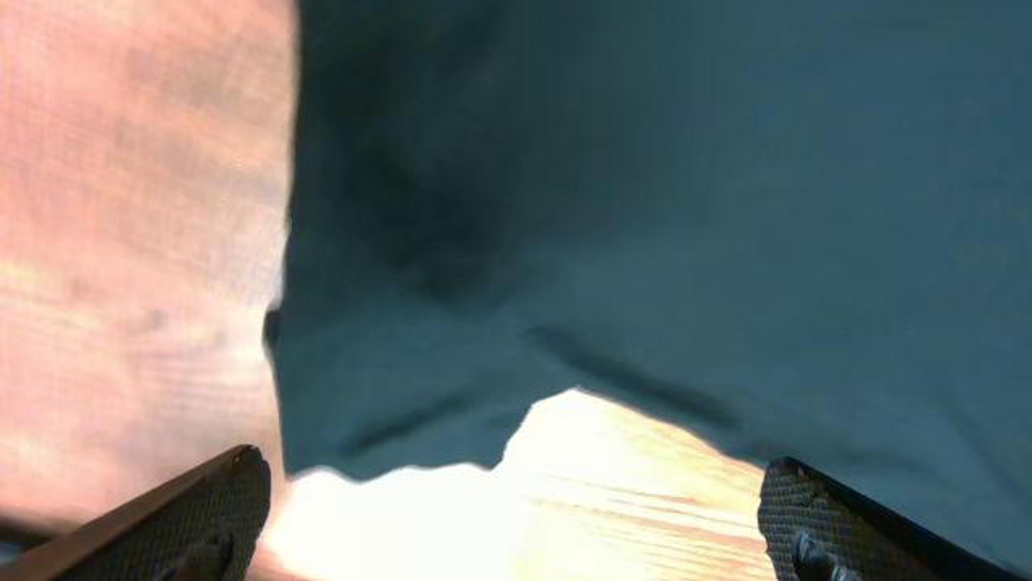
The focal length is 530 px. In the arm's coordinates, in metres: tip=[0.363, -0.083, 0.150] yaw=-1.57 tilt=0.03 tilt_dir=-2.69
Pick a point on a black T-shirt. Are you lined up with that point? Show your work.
Black T-shirt: pixel (668, 202)
Where the gripper would land: (511, 205)
Offset right in the image ≈ 0.069 m
Offset up in the image ≈ 0.002 m
Image right, in the arm's axes = (cos(yaw), sin(yaw)) = (cos(-1.57), sin(-1.57)) = (0.001, -1.000)
Image up, in the arm's axes = (-sin(yaw), cos(yaw)) = (1.000, 0.001)
Move = offset right * image right + offset up * image up = 0.069 * (0.001, -1.000) + 0.002 * (1.000, 0.001) = (0.002, -0.069) m
Goal = tip + move = (0.363, -0.083) + (0.002, -0.069) = (0.365, -0.152) m
Distance to move = sqrt(0.002^2 + (-0.069)^2) = 0.069 m
Lined up (within 0.02 m)? 0.069 >= 0.02, so no
